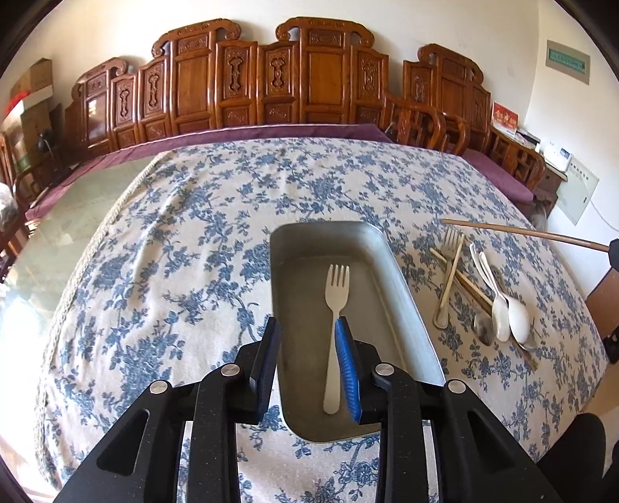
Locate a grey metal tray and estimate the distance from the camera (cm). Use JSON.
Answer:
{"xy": [402, 295], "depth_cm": 21.1}

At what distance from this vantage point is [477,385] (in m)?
0.180

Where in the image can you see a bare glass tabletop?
(73, 216)

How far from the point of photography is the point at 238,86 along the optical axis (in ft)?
3.298

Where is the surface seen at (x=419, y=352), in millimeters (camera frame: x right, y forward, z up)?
(95, 179, -85)

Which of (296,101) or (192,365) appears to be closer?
(192,365)

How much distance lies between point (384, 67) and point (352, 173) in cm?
106.2

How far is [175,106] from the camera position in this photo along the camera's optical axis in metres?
0.996

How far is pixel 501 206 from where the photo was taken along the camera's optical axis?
468 mm

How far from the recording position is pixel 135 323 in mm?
212

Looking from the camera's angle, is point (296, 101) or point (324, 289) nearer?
point (324, 289)

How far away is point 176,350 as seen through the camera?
0.651 ft

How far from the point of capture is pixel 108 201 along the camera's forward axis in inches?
15.51

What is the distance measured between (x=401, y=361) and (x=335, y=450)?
0.105 metres

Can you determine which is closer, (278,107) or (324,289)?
(324,289)

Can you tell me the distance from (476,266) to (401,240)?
127 millimetres

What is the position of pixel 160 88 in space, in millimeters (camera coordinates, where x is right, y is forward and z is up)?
(-819, 919, 920)

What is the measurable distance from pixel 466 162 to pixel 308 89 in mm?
856

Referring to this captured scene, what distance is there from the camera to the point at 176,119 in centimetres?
103.5
